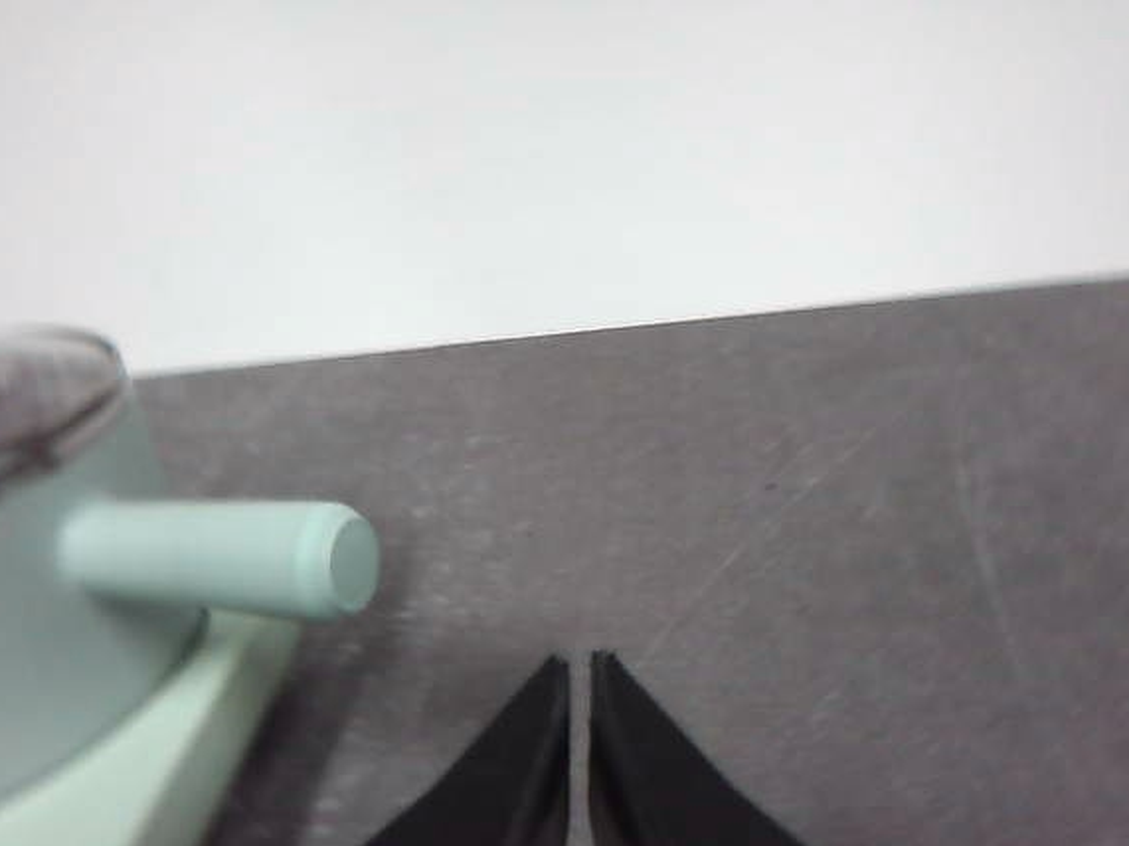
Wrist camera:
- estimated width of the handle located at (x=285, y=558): 2.7cm.
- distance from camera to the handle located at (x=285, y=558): 22.6cm.
